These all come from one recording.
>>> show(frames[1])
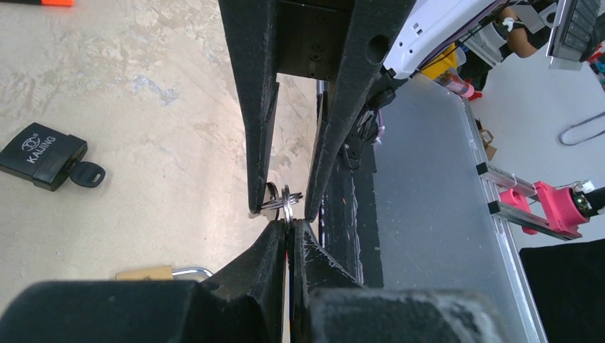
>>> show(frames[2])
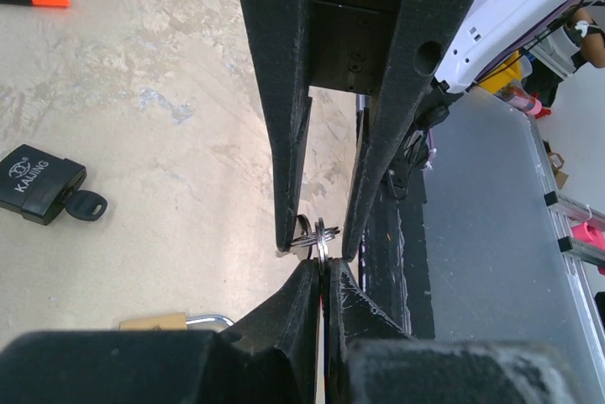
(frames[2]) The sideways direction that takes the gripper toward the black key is left.
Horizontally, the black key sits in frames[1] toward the left.
